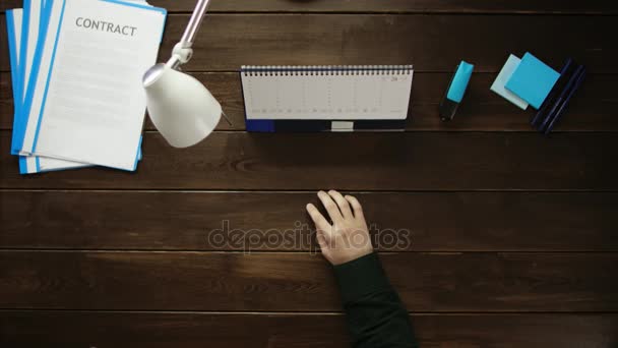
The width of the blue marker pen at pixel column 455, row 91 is 29 mm.
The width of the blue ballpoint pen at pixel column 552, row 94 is 10 mm.
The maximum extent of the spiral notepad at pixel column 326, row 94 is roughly 298 mm.
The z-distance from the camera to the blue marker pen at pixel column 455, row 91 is 931 mm.
